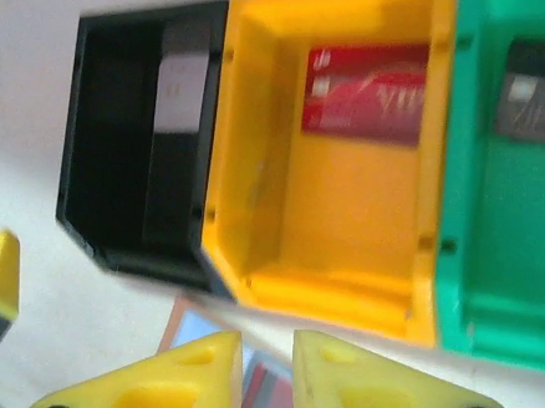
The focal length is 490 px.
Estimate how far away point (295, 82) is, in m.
0.321
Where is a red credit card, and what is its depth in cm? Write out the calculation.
Location: (365, 92)
Edges: (359, 137), (369, 46)
Apparent size = sqrt((369 - 359)**2 + (137 - 46)**2) = 92 px
Actual size ~ 5.5 cm
Depth = focal length * actual size / apparent size = 490 * 5.5 / 92 = 29.3 cm
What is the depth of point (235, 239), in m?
0.280
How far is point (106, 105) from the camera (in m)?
0.343
